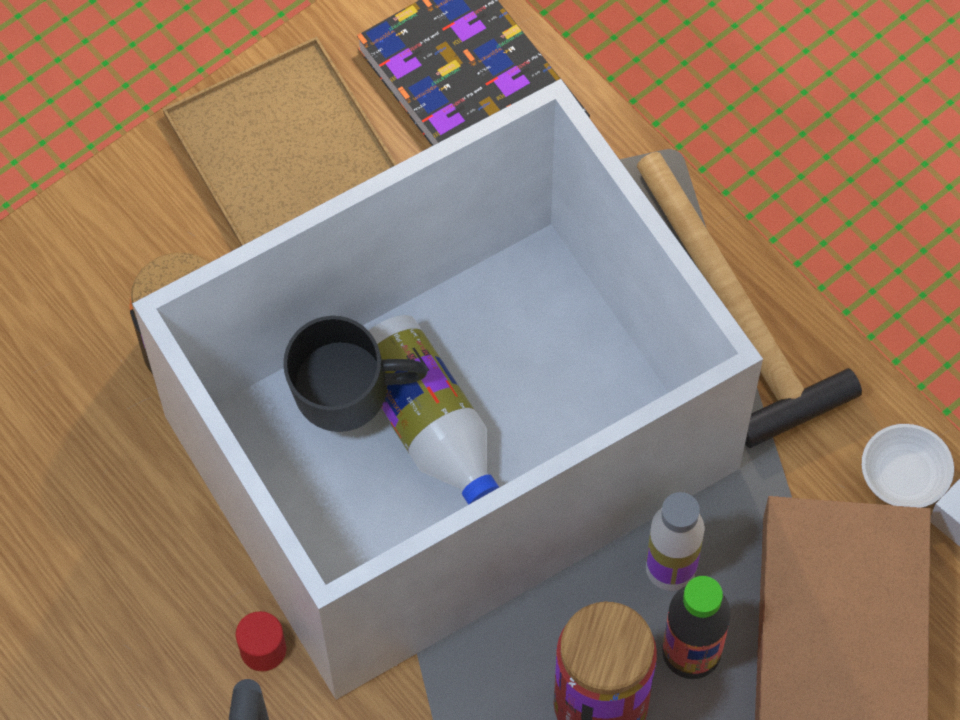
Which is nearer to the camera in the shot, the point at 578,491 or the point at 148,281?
the point at 578,491

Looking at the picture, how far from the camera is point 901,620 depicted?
2098mm

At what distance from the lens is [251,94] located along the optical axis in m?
2.371

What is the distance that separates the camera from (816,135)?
9.984 feet

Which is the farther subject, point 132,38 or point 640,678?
point 132,38

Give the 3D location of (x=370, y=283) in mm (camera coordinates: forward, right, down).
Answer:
(2207, -94, -66)

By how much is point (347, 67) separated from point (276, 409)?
35.6cm

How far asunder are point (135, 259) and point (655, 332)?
47.9 cm

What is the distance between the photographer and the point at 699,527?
2077mm

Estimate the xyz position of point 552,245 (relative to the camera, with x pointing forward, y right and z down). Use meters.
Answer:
(2.301, 0.065, -0.103)

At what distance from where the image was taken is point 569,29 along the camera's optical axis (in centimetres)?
311.0

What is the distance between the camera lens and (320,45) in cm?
238.5

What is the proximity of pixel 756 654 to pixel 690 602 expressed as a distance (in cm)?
15.2

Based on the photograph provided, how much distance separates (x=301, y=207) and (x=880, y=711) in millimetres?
690

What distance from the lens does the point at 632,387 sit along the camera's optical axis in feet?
7.348

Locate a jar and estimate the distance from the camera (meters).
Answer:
(604, 665), 1.976 meters

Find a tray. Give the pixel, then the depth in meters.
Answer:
(278, 139), 2.350 meters

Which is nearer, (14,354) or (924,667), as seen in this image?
(924,667)

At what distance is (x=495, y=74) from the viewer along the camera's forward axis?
92.67 inches
